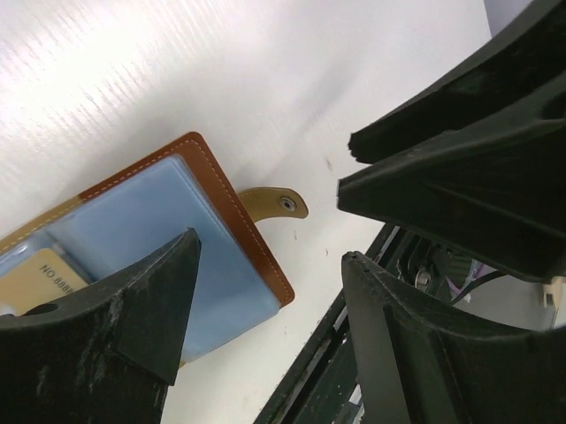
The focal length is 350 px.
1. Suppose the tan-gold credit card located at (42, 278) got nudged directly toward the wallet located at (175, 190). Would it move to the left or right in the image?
right
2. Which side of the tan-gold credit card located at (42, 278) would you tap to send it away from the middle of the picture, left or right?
right
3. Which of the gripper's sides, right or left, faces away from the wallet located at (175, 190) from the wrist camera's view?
right
